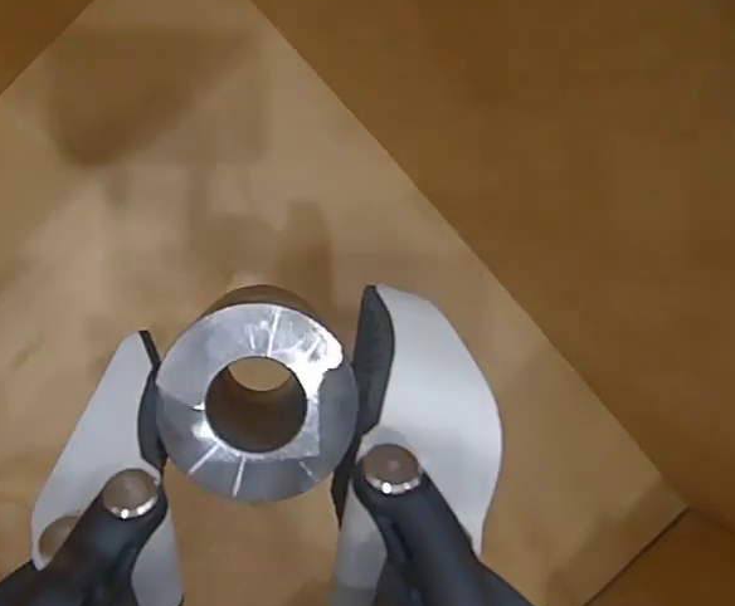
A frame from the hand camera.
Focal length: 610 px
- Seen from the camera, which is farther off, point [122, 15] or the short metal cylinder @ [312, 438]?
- Point [122, 15] is further.
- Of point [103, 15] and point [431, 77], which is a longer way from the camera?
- Probably point [103, 15].
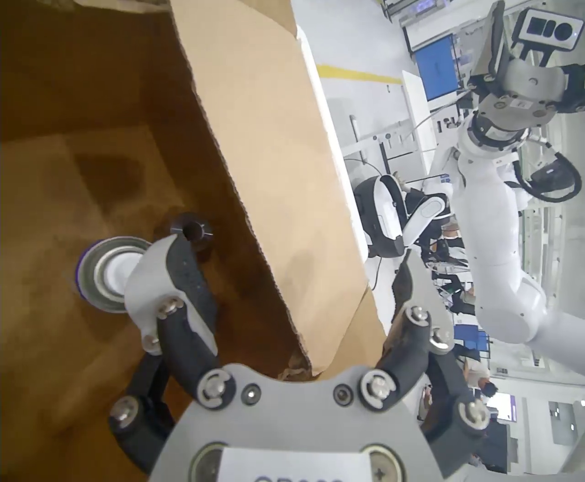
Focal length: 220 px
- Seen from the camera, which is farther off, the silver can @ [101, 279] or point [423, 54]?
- Point [423, 54] is further.
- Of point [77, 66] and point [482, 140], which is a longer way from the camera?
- Probably point [482, 140].
